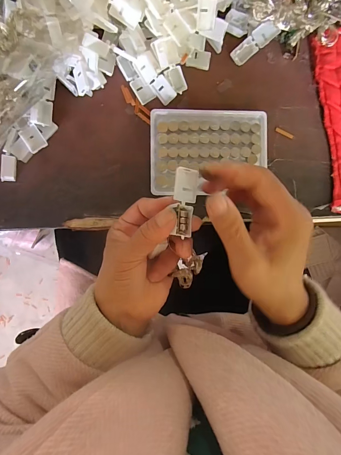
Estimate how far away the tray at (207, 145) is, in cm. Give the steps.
Edges: (150, 152), (267, 152)
Real size ≈ 13.1 cm
Size in the image = 267 - 150 = 117 px
Focal length ≈ 280 px
Depth = focal length × real size / size in the image = 280 × 13.1 / 117 = 31.4 cm
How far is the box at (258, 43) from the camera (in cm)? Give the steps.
Edges: (233, 61), (274, 25)
Real size ≈ 6.2 cm
Size in the image = √((274 - 233)² + (61 - 25)²) = 55 px
Depth = focal length × real size / size in the image = 280 × 6.2 / 55 = 31.6 cm
